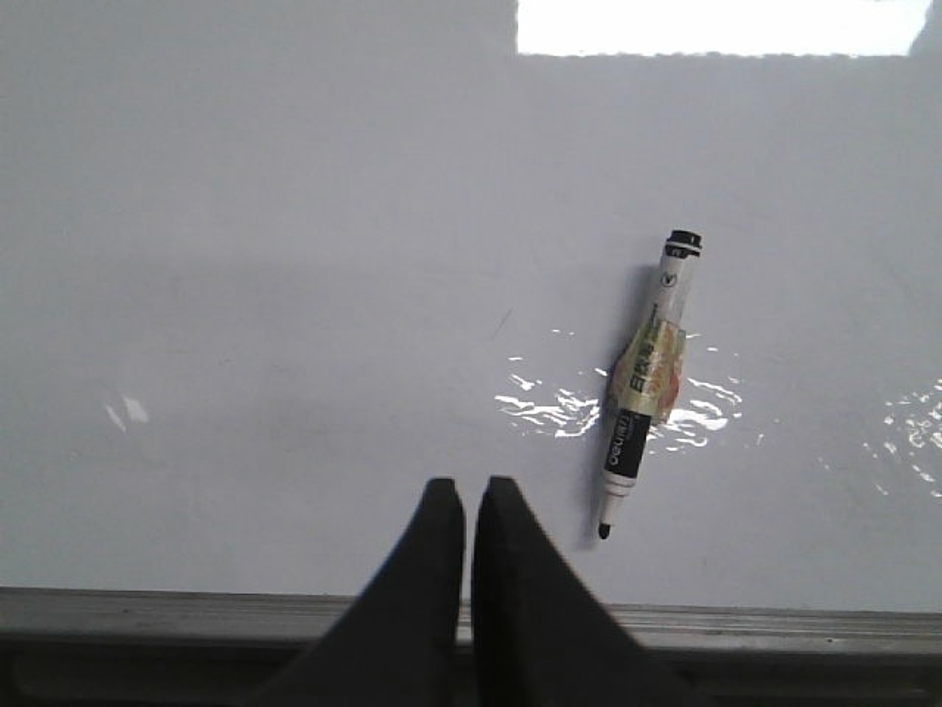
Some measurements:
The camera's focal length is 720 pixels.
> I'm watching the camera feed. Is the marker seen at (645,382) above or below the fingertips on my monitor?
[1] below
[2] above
2
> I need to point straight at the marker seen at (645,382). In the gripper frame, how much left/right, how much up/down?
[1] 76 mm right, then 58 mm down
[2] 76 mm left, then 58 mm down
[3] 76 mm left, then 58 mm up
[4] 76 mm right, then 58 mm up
1
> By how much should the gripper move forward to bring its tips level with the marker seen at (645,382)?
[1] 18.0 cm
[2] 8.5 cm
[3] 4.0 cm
1
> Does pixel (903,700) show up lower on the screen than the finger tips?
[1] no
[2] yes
2
